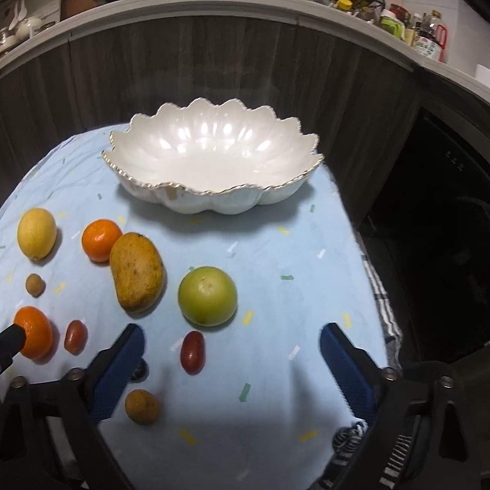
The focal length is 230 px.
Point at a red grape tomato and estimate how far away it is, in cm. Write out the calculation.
Location: (193, 351)
Opposite edges: (179, 352), (205, 352)
Span in the image = 205 - 179 = 26 px
Real span ≈ 1.9 cm
Distance from the camera = focal length × real span / span in the image = 230 × 1.9 / 26 = 16.8 cm
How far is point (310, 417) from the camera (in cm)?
14.3
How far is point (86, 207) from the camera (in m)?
0.26
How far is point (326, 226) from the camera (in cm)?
25.8
